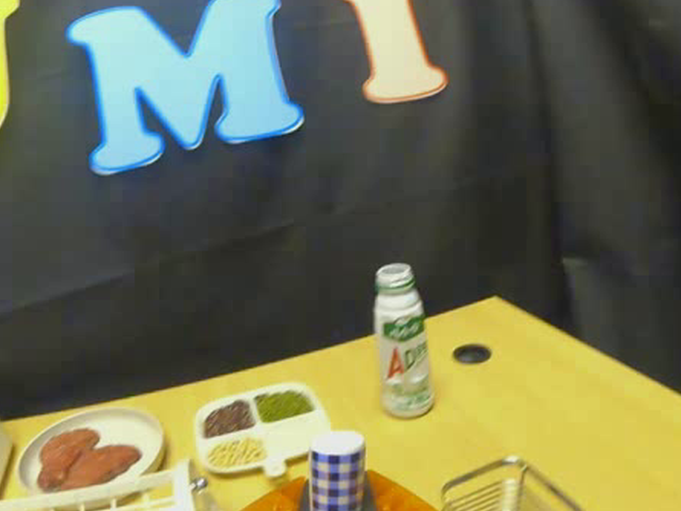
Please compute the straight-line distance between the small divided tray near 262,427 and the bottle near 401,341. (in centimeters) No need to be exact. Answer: 20
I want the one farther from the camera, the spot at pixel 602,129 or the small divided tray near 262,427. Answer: spot at pixel 602,129
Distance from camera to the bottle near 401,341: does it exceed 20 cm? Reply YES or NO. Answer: YES
